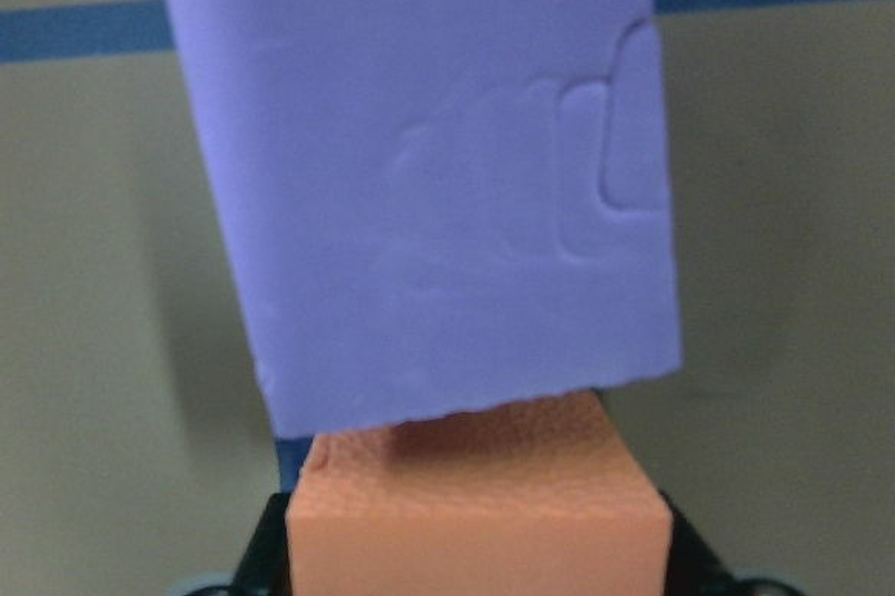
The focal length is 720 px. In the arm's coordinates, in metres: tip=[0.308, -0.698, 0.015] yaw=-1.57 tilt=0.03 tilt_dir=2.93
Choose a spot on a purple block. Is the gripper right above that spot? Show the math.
Purple block: pixel (428, 210)
Where the gripper would land: (468, 519)
Gap right in the picture ~ -0.008 m
Gap up in the picture ~ 0.070 m
Picture right, in the arm's axes = (cos(yaw), sin(yaw)) = (cos(-1.57), sin(-1.57)) = (0.001, -1.000)
Picture up, in the arm's axes = (-sin(yaw), cos(yaw)) = (1.000, 0.001)
Move = gap right * picture right + gap up * picture up = -0.008 * (0.001, -1.000) + 0.070 * (1.000, 0.001) = (0.070, 0.008) m
New position = tip + move = (0.308, -0.698) + (0.070, 0.008) = (0.378, -0.690) m
Distance to move = sqrt(0.070**2 + 0.008**2) = 0.070 m
Lined up (within 0.02 m)? 0.070 >= 0.02, so no
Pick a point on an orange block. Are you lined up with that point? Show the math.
Orange block: pixel (474, 595)
Where the gripper would land: (468, 519)
Gap right in the picture ~ -0.002 m
Gap up in the picture ~ 0.012 m (measured parallel to the ground, though from here the point appears below the landing spot)
Picture right, in the arm's axes = (cos(yaw), sin(yaw)) = (cos(-1.57), sin(-1.57)) = (0.001, -1.000)
Picture up, in the arm's axes = (-sin(yaw), cos(yaw)) = (1.000, 0.001)
Move = gap right * picture right + gap up * picture up = -0.002 * (0.001, -1.000) + 0.012 * (1.000, 0.001) = (0.012, 0.002) m
New position = tip + move = (0.308, -0.698) + (0.012, 0.002) = (0.320, -0.696) m
Distance to move = sqrt(0.012**2 + 0.002**2) = 0.012 m
Lined up (within 0.02 m)? 0.012 < 0.02, so yes
